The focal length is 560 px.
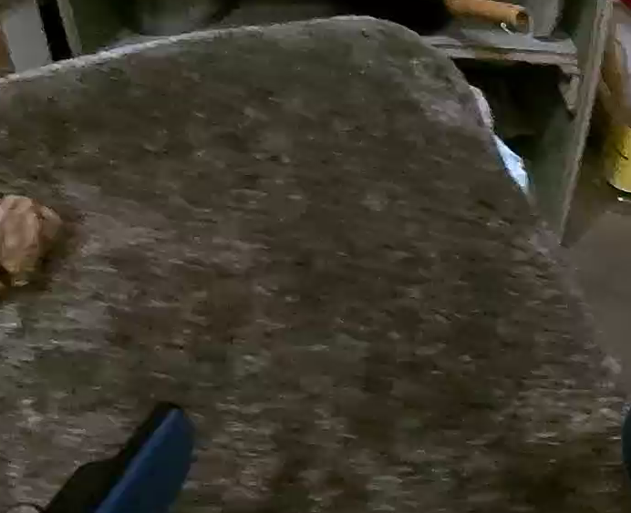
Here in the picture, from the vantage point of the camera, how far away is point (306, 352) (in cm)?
18.7

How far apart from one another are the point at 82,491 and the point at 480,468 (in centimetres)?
11.1

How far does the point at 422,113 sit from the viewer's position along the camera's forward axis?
0.281m

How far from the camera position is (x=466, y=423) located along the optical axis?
160 mm

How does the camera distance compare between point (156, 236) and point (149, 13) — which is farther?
point (149, 13)

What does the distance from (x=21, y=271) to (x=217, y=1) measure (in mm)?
701

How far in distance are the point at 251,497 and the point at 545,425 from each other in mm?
90

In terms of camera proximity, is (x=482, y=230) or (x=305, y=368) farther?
(x=482, y=230)

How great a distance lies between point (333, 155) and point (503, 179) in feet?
0.266

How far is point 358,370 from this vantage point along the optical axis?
179mm

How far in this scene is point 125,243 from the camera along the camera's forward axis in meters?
0.236

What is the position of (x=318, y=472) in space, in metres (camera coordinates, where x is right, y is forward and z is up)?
(0.000, 0.156, -0.063)

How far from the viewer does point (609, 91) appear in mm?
903

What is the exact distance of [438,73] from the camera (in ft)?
1.079

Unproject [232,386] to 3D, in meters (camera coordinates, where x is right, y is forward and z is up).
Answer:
(-0.028, 0.180, -0.043)

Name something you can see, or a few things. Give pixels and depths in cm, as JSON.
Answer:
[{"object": "bare grey table", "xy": [310, 210], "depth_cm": 23.5}]

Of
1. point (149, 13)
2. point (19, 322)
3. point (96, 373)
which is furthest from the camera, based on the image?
point (149, 13)

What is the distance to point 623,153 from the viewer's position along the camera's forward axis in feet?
2.907
